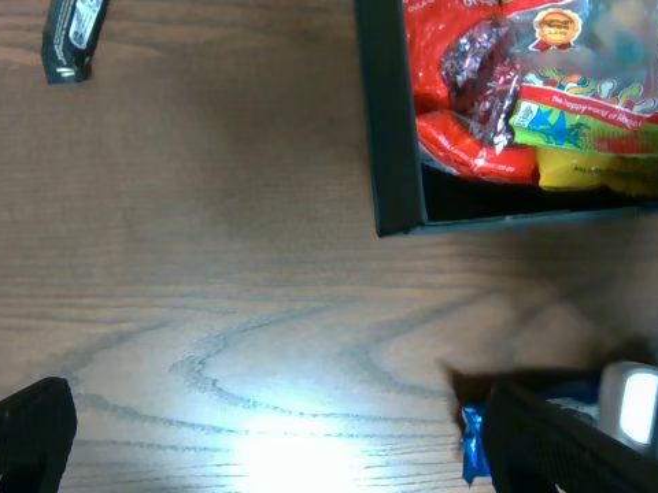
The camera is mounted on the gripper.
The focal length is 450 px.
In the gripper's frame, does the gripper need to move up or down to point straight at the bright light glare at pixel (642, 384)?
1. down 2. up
1.
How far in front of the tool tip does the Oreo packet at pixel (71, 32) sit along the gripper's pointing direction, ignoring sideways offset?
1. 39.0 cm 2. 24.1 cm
2.
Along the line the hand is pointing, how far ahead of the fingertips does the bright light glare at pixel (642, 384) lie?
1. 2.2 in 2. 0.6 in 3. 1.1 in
1.
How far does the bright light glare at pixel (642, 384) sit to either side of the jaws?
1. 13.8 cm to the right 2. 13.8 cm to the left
1.
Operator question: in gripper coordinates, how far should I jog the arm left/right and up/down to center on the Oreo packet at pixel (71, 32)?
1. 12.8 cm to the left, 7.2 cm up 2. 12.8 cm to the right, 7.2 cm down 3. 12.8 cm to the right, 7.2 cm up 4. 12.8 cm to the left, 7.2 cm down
1.
